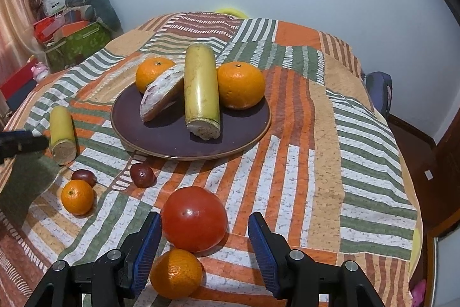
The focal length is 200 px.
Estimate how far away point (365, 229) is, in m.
0.14
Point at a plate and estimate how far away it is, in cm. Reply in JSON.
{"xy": [164, 137], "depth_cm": 20.6}
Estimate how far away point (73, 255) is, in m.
0.13
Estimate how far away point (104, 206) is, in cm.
16.5
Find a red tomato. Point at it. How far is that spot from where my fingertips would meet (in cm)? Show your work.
Where the fingertips would meet: pixel (205, 223), depth ~ 12.9 cm
Red tomato: pixel (194, 216), depth ~ 12.6 cm
Forward = object depth - fingertip depth = 12.6 - 12.9 = -0.3 cm
Right of the fingertips ~ -0.7 cm
Down from the fingertips ~ -0.6 cm
Distance = sqrt(forward**2 + right**2 + down**2) = sqrt((-0.3)**2 + (-0.7)**2 + (-0.6)**2) = 1.0 cm
